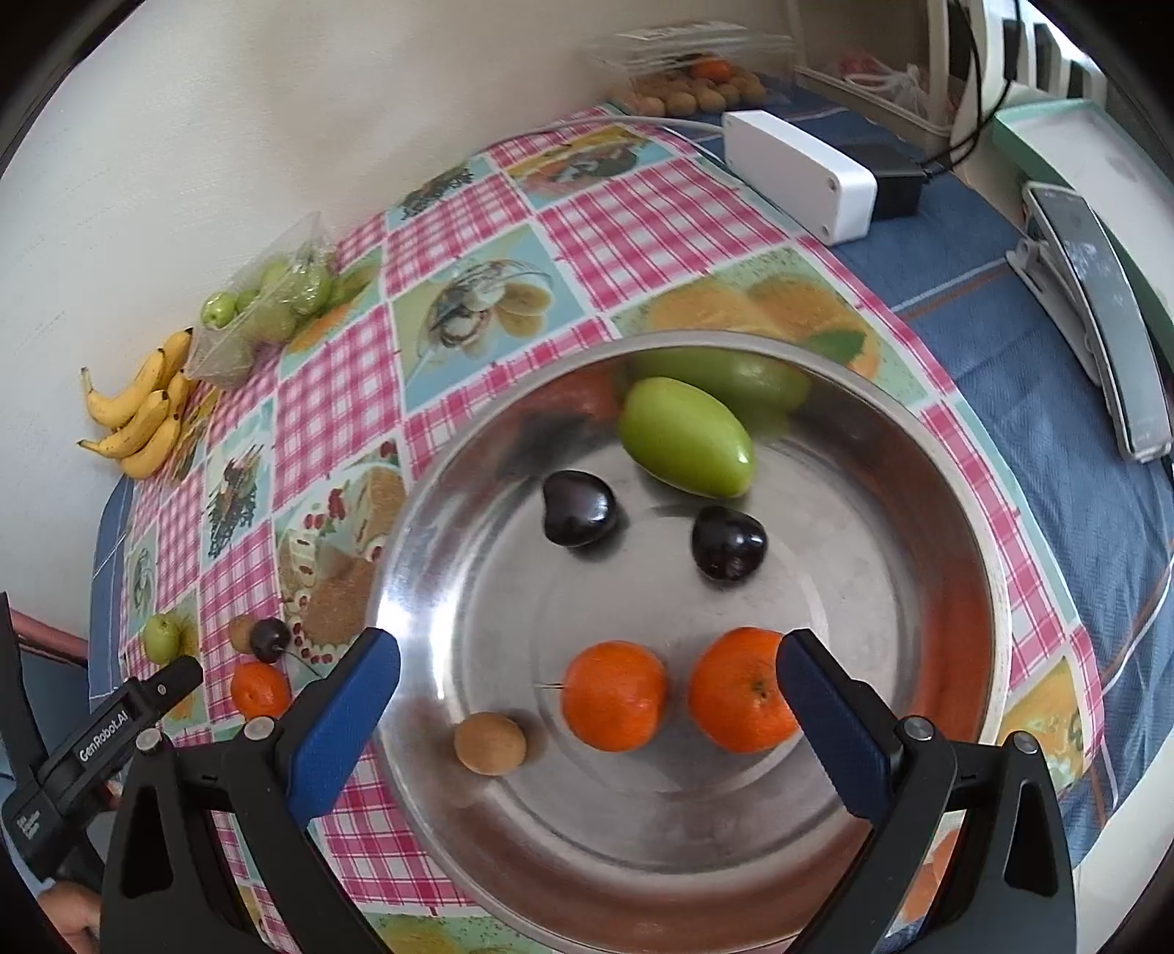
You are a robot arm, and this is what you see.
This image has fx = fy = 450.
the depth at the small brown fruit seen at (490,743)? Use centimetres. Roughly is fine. 14 centimetres.
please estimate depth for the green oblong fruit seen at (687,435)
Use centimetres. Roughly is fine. 15 centimetres.
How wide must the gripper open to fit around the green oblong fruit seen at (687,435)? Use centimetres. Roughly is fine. 4 centimetres.
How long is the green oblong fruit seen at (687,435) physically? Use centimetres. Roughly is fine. 5 centimetres.
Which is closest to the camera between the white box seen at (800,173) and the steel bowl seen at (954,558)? The steel bowl.
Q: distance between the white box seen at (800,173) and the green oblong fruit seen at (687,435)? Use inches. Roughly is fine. 7 inches.
